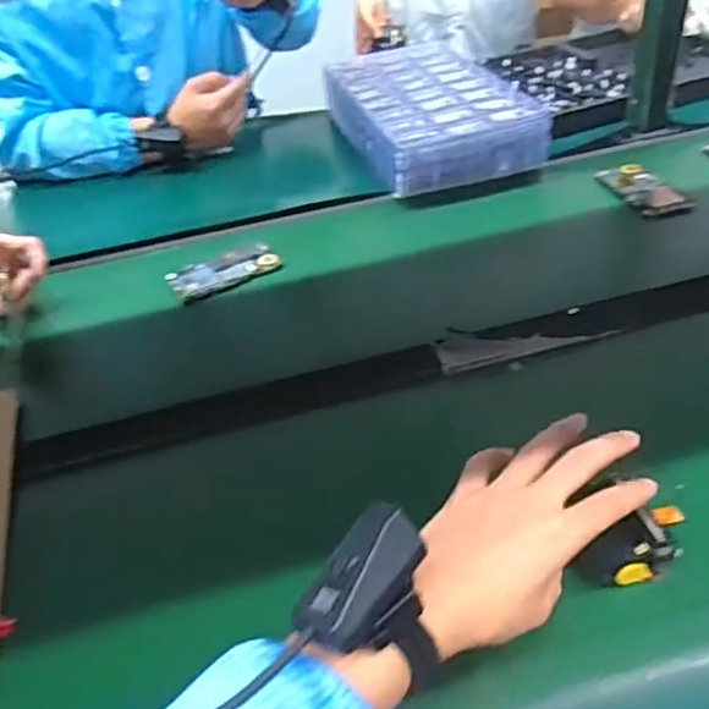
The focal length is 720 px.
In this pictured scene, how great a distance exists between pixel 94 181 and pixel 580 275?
740mm

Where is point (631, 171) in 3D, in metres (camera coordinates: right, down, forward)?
(0.359, -0.237, 0.931)

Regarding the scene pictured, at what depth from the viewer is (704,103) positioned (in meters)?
1.136

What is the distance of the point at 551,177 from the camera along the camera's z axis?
101.6cm

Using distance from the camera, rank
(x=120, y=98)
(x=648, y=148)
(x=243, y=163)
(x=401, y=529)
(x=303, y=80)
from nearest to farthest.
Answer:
(x=401, y=529), (x=648, y=148), (x=120, y=98), (x=243, y=163), (x=303, y=80)

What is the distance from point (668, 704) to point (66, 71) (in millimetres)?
1062

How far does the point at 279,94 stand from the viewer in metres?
1.378

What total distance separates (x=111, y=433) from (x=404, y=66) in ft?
2.506

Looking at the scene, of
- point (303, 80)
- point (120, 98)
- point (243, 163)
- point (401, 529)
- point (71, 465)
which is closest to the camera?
point (401, 529)

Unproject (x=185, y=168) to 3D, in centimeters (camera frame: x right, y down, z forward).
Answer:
(-27.1, -29.9, 115.1)

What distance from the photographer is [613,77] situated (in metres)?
1.104

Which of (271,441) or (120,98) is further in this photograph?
(120,98)

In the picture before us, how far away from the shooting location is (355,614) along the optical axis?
324 millimetres

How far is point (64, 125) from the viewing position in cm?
100.0

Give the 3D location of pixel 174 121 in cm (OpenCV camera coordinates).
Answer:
(-25.3, -32.7, 100.9)

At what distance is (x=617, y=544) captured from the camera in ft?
1.568

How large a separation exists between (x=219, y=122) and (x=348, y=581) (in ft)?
2.756

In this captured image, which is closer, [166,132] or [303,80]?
[166,132]

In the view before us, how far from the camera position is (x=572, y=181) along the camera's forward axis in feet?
3.299

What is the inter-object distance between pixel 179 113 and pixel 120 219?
8.57 inches

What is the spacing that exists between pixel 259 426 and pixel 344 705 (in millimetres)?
385

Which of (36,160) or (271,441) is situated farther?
(36,160)

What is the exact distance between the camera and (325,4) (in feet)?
4.499
